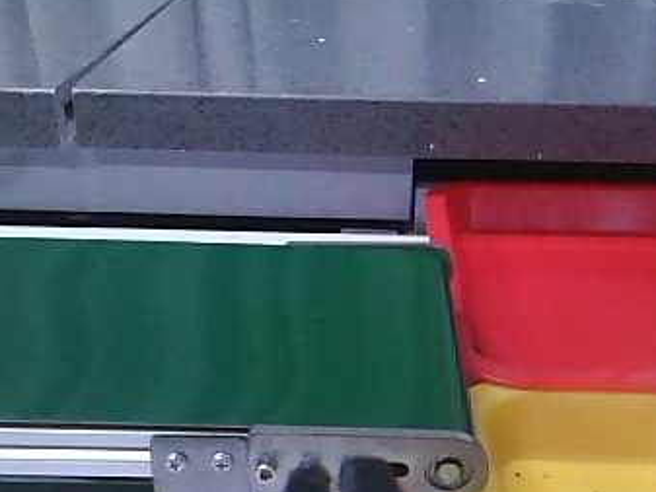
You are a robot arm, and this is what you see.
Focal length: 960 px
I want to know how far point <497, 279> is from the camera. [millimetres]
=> 577 millimetres
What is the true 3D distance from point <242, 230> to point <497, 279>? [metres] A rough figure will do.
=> 0.18 metres
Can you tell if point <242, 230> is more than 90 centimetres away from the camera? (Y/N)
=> N
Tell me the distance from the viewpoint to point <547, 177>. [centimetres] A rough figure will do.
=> 63 centimetres
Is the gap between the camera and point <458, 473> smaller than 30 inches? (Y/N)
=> Y
